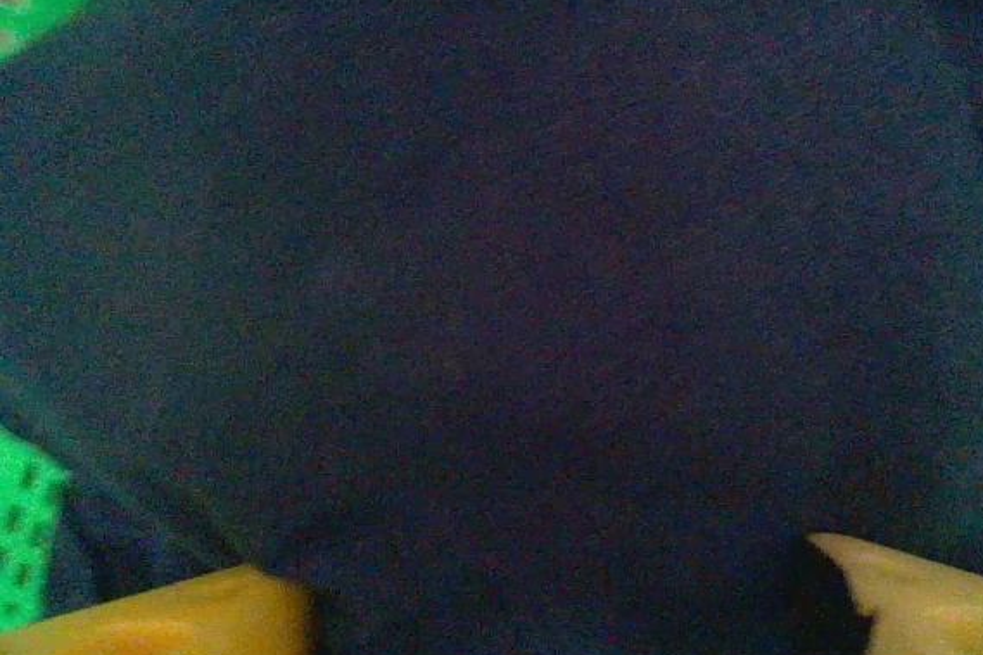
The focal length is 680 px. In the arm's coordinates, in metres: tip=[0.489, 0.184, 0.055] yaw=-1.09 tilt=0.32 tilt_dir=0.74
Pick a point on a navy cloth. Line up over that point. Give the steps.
Navy cloth: pixel (493, 270)
Spot straight below the gripper: (553, 571)
Gap right in the image ≈ -0.006 m
Gap up in the image ≈ 0.042 m
Image right, in the arm's axes = (cos(yaw), sin(yaw)) = (cos(-1.09), sin(-1.09)) = (0.462, -0.887)
Image up, in the arm's axes = (-sin(yaw), cos(yaw)) = (0.887, 0.462)
Move = gap right × image right + gap up × image up = -0.006 × (0.462, -0.887) + 0.042 × (0.887, 0.462) = (0.034, 0.025) m
Target = tip + move = (0.489, 0.184) + (0.034, 0.025) = (0.523, 0.209) m
Distance to move = √(0.034² + 0.025²) = 0.042 m
Lined up before moving (within 0.02 m)? 0.042 ≥ 0.02, so no
